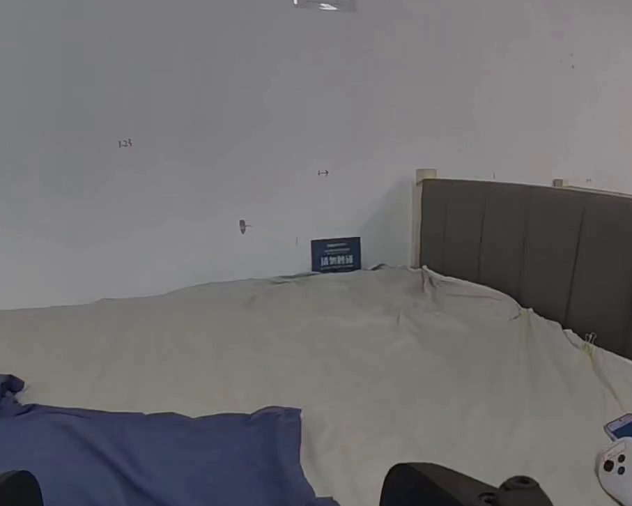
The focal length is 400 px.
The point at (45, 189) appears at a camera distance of 98.5 cm.
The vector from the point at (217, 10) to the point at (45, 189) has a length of 77.1 cm.
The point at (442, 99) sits 137.4 cm from the camera.
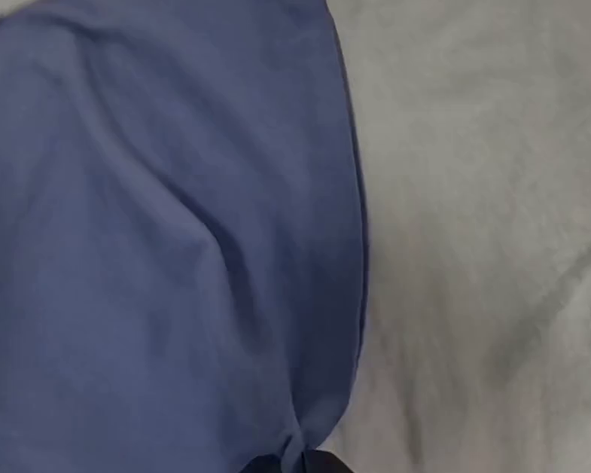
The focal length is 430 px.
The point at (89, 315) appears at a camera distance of 19.2 cm.
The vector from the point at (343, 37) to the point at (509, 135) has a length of 11.9 cm.
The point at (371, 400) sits 14.5 cm from the camera.
